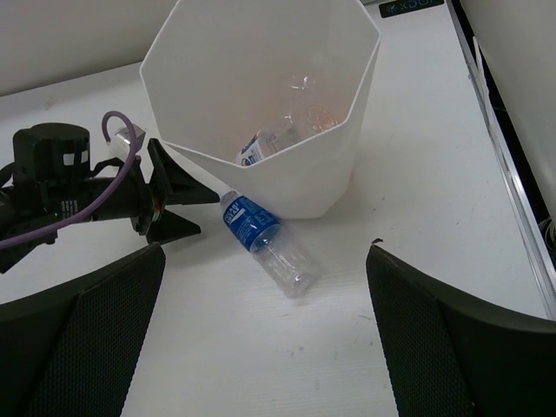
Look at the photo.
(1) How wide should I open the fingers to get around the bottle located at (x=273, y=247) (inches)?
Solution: A grasp on the bottle located at (x=273, y=247) requires a jaw opening of about 2.6 in.
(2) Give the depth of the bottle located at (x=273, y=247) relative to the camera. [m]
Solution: Along the camera's viewing axis, the bottle located at (x=273, y=247) is 0.546 m out.
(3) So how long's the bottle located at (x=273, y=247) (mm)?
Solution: The estimate for the length of the bottle located at (x=273, y=247) is 198 mm.
